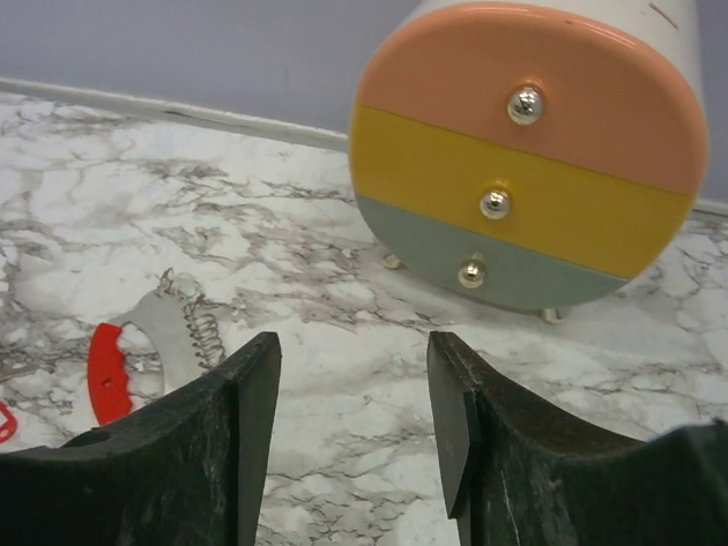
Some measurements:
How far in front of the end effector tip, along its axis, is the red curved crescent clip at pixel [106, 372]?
11.6 cm
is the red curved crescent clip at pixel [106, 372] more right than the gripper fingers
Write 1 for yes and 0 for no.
0
